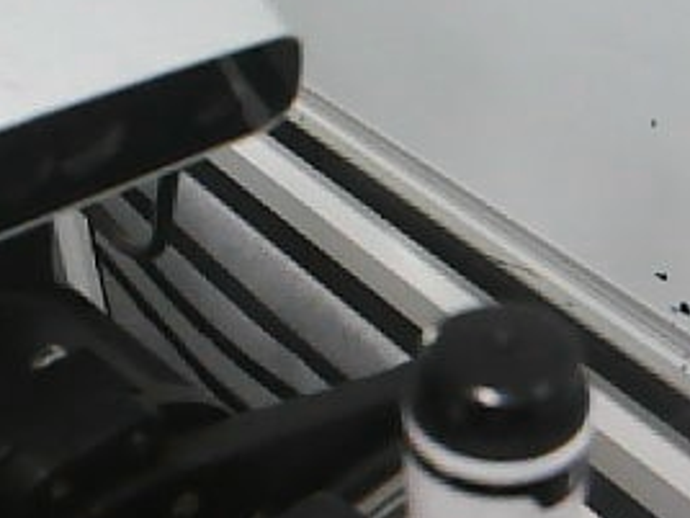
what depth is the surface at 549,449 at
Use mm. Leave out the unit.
89
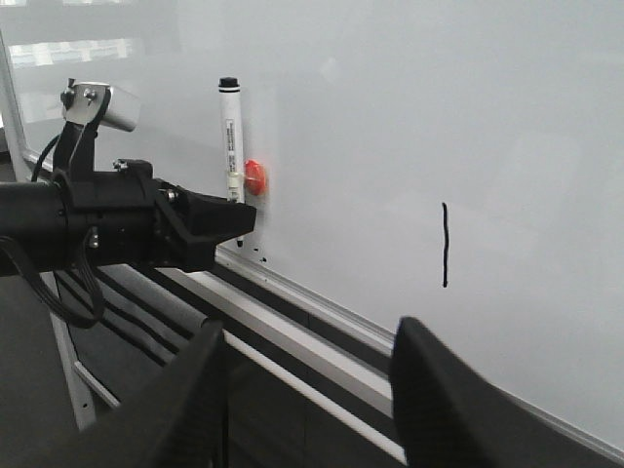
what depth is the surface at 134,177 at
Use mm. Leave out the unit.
313
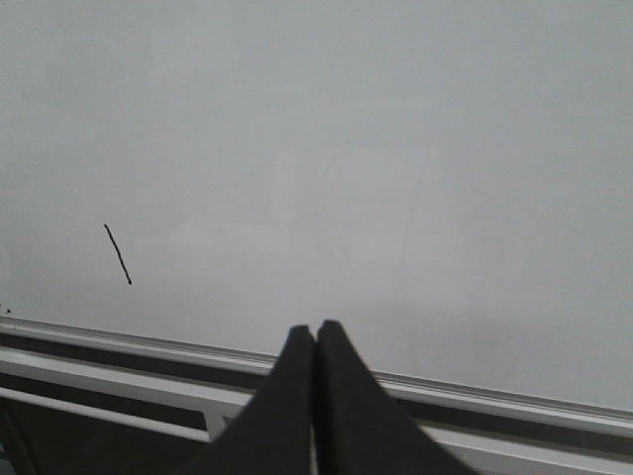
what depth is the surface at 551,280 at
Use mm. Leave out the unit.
301
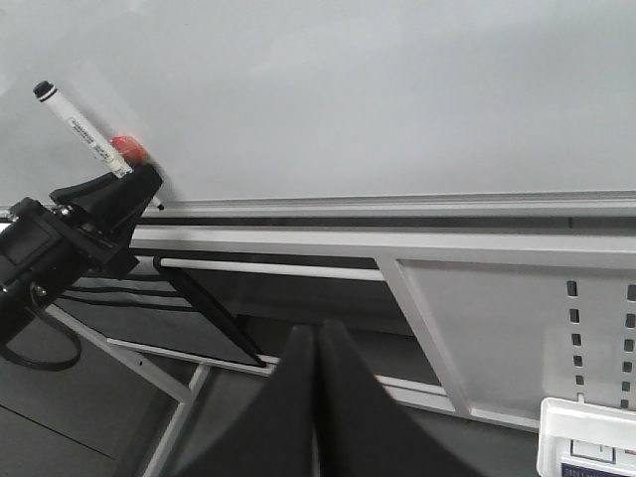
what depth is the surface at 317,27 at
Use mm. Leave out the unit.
261
